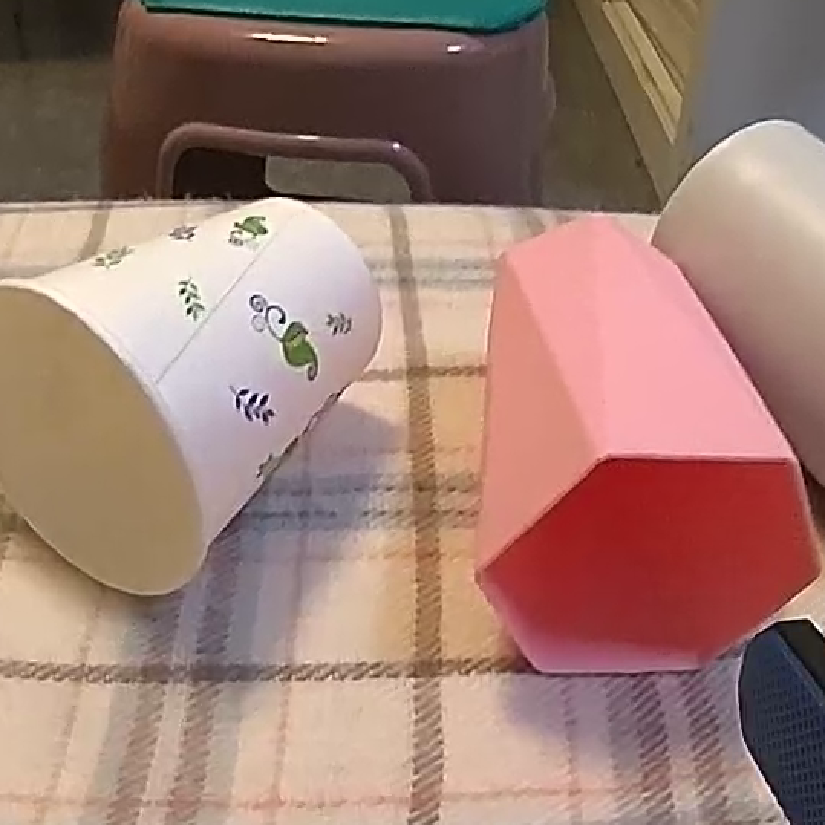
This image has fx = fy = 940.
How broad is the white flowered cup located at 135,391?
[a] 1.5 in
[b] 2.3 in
b
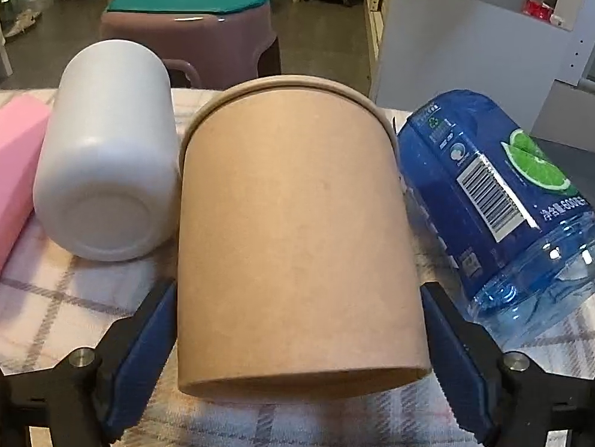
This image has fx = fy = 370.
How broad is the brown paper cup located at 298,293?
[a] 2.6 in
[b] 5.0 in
a
